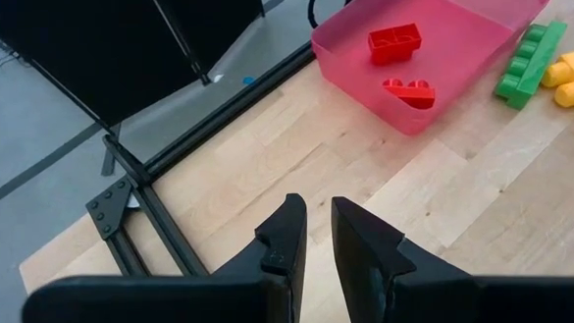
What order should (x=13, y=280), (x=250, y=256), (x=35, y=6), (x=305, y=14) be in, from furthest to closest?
(x=305, y=14) > (x=13, y=280) > (x=35, y=6) > (x=250, y=256)

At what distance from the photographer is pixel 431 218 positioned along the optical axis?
13.58 inches

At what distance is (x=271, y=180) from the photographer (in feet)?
1.308

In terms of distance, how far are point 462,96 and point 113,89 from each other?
1.567 m

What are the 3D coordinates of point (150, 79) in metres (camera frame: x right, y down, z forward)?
(-0.680, -0.411, 1.575)

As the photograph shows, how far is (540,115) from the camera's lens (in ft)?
1.240

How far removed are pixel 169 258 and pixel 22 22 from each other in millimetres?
1276

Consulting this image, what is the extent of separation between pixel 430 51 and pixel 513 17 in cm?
11.5

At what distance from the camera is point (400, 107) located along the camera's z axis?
0.356 metres

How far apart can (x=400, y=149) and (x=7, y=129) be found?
2.320 metres

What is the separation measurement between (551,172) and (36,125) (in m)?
2.301

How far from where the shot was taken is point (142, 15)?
51.81 inches

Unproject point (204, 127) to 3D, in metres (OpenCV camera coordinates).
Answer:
(-0.113, -0.047, 0.436)

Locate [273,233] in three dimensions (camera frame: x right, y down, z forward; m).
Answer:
(-0.003, 0.017, 0.076)

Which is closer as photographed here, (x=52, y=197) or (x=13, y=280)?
(x=13, y=280)

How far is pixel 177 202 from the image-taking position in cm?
40.6

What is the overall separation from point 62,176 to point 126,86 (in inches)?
23.22

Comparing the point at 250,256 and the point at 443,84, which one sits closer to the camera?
the point at 250,256

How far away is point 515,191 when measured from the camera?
13.49 inches

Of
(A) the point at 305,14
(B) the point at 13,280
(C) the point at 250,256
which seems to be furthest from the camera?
(A) the point at 305,14

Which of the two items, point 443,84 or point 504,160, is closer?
point 504,160

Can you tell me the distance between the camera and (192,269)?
0.349 metres

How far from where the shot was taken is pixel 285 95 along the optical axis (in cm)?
45.4
